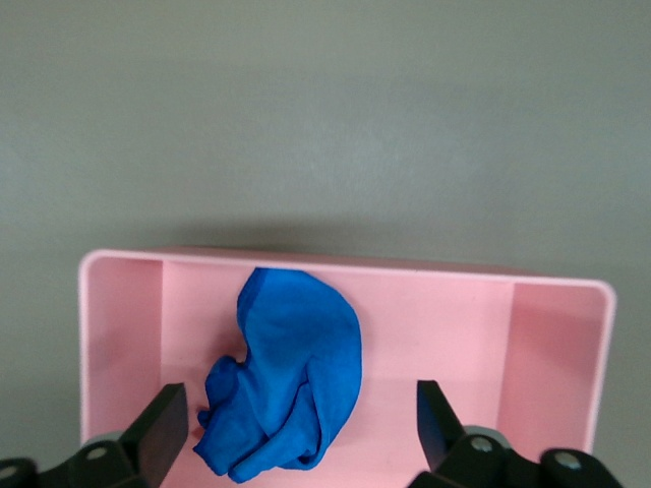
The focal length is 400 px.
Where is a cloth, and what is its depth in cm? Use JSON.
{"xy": [281, 404], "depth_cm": 29.8}
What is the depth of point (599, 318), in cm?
24.7
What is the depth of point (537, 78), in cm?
32.0
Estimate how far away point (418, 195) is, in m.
0.327
